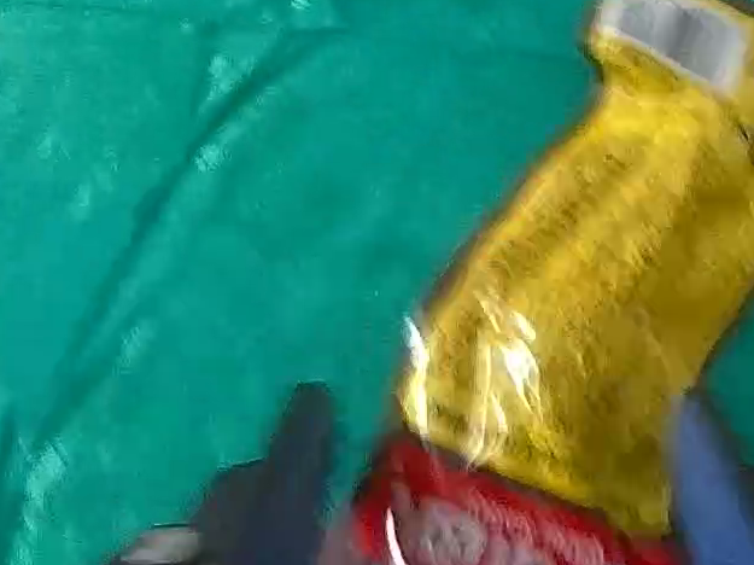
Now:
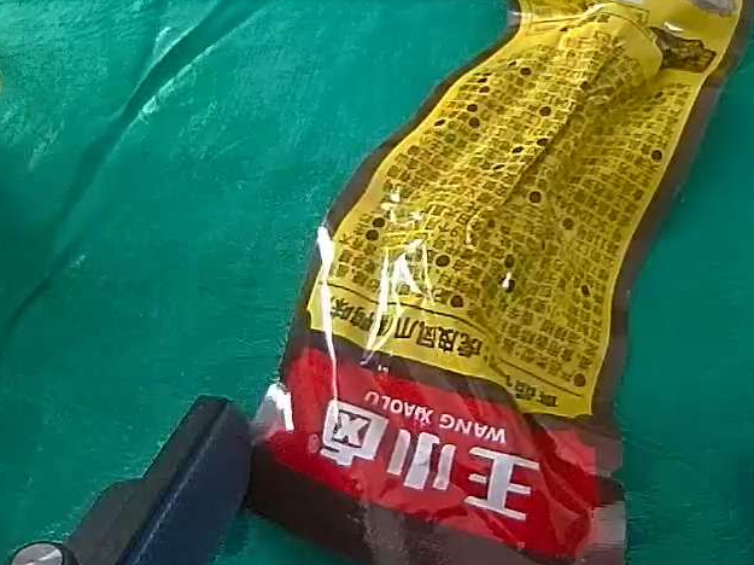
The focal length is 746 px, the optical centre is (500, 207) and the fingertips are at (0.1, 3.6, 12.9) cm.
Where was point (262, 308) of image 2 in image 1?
[352, 402]
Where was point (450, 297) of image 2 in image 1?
[561, 421]
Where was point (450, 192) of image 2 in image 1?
[552, 298]
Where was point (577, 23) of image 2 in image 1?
[672, 117]
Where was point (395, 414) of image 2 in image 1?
[495, 524]
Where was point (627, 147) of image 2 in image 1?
[717, 261]
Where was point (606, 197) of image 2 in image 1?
[696, 312]
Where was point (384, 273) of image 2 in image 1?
[486, 381]
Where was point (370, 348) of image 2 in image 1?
[474, 460]
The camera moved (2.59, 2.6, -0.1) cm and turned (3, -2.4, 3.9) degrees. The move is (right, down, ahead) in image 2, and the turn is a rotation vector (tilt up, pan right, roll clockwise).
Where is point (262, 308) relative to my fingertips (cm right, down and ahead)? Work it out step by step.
Match in image 1: (352, 402)
Lens distortion: small
With the camera's turn undone = (352, 402) rotated by (-3, 2.4, -3.9) degrees = (397, 451)
Parallax in y = 451 - 308 = 143 px
Pixels from centre = 451 - 207 = 244 px
Depth = (focal length × move down - pixels from centre × move ahead) / parallax = (746 × 2.6 - 244 × (-0.1)) / 143 = (1939.6 - (-24.4)) / 143 = 1964 / 143 = 13.7 cm
Right of the camera ≈ -4.6 cm
Down from the camera ≈ 1.9 cm
From the fingertips = (right, down, depth) - fingertips = (-4.6, 1.9, 13.7) - (0.1, 3.6, 12.9) = (-4.7, -1.7, 0.8) cm
Between the fingers? maybe
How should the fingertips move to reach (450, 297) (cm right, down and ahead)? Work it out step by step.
Match in image 1: (561, 421)
Lens distortion: small
With the camera's turn undone = (561, 421) rotated by (-3, 2.4, -3.9) degrees = (610, 459)
Parallax in y = 459 - 297 = 162 px
Pixels from centre = 459 - 207 = 252 px
Depth = (focal length × move down - pixels from centre × move ahead) / parallax = (746 × 2.6 - 252 × (-0.1)) / 162 = (1939.6 - (-25.2)) / 162 = 1964.8 / 162 = 12.1 cm
Right of the camera = (x - centre x) × depth / focal length = (450 - 500) × 12.1 / 746 = -0.8 cm
Down from the camera = (y - centre y) × depth / focal length = (297 - 207) × 12.1 / 746 = 1.5 cm
From the fingertips = (right, down, depth) - fingertips = (-0.8, 1.5, 12.1) - (0.1, 3.6, 12.9) = (-0.9, -2.1, -0.8) cm
Between the fingers? no
